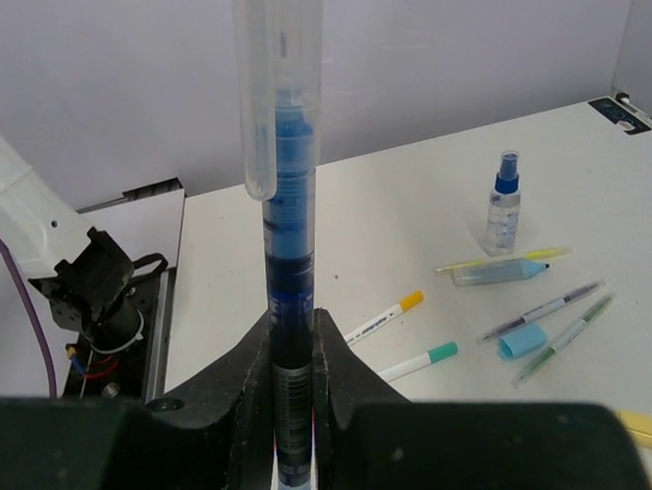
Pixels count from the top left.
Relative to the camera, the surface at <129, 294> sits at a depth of 60 cm.
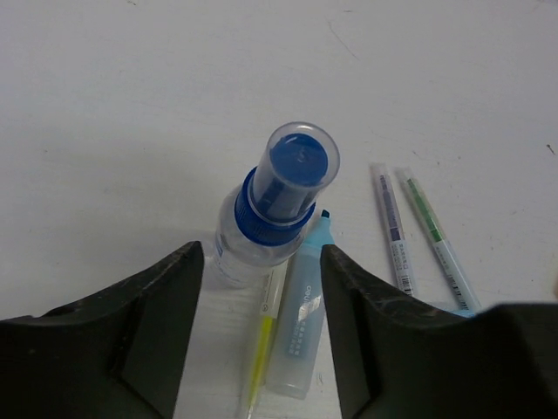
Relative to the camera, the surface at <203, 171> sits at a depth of 21 cm.
